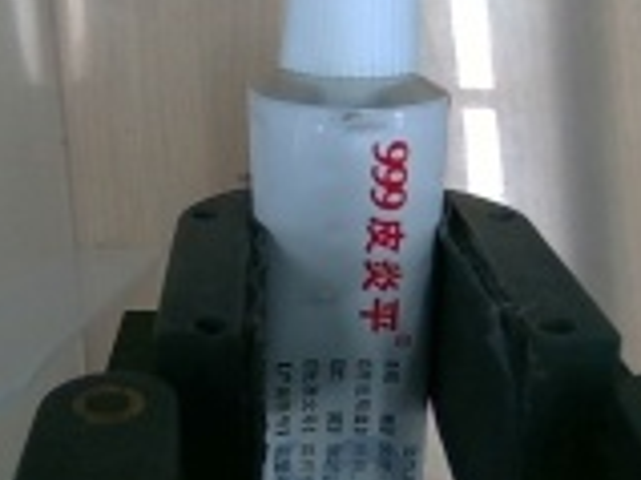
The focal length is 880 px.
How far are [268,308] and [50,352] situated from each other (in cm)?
7.6

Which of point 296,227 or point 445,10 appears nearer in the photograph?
point 296,227

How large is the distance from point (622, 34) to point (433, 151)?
8.0cm

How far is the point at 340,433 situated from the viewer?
0.09 meters

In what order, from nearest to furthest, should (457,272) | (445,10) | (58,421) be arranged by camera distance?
(58,421)
(457,272)
(445,10)

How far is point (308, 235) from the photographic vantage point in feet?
0.30

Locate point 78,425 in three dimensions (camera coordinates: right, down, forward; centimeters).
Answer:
(-1.9, 1.4, 6.8)

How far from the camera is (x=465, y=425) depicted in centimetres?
8.8

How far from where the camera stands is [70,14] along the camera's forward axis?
14.8 cm

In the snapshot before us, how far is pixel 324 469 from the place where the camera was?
0.310 ft

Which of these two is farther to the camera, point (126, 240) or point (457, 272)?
point (126, 240)

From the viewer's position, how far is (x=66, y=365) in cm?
15.6

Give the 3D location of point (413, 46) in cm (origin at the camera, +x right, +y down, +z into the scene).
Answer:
(1.0, -2.1, 9.5)

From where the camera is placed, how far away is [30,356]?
15.5 cm

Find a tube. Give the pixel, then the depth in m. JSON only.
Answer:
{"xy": [344, 227], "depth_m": 0.090}

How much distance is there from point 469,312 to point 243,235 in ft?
0.08

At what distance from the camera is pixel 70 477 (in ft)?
0.20
